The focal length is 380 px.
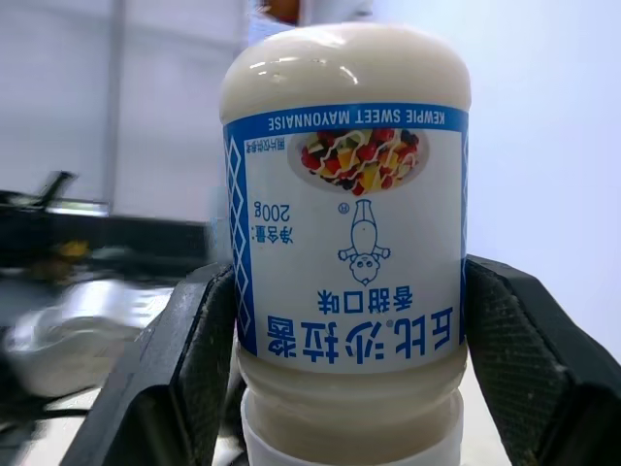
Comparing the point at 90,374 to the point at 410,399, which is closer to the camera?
the point at 410,399

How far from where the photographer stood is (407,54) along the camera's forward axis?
0.07 m

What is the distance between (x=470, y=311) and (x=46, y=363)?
28.4 centimetres

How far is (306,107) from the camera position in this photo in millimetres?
72

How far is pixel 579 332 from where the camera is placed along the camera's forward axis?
0.06 metres

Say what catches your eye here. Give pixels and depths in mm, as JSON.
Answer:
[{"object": "label", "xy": [349, 242], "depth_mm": 75}]

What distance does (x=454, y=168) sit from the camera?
8.0 centimetres

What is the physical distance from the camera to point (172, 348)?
0.212ft

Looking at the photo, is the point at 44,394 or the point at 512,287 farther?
the point at 44,394

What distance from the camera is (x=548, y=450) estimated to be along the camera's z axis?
6.2 centimetres

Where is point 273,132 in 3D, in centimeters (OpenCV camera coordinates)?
(-0.6, -2.0, 7.5)

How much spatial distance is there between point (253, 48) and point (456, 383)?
0.283 feet

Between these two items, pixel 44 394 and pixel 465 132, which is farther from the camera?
pixel 44 394

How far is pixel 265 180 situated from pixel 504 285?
0.174 feet

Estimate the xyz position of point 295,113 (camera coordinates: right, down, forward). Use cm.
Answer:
(-0.2, -2.3, 7.3)

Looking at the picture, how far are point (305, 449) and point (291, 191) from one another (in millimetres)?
55

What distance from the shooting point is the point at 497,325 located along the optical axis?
0.08m

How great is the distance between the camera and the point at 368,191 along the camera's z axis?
2.88 inches
